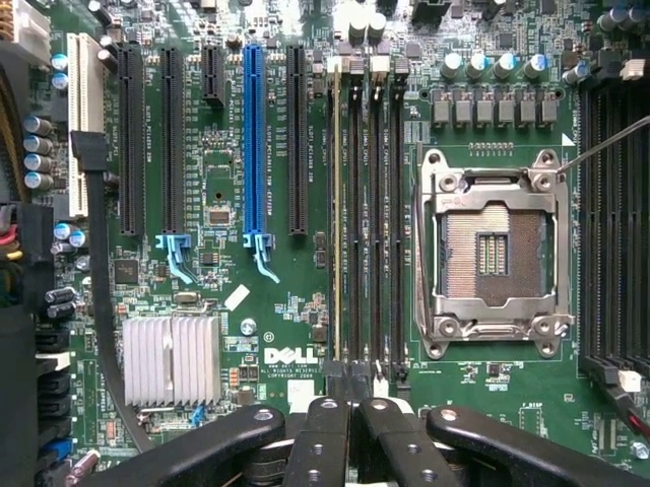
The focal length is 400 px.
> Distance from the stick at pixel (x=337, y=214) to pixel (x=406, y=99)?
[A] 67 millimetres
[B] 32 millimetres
A
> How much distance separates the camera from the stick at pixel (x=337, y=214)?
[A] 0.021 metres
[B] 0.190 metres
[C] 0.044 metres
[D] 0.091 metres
B
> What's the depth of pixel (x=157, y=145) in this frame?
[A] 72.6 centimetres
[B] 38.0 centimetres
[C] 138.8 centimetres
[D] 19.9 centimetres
D
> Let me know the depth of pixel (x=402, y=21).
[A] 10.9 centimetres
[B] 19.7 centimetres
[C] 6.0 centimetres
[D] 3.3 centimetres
B
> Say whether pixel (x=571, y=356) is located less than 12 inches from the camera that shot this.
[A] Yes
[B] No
A
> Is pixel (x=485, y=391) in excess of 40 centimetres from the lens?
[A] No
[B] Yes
A
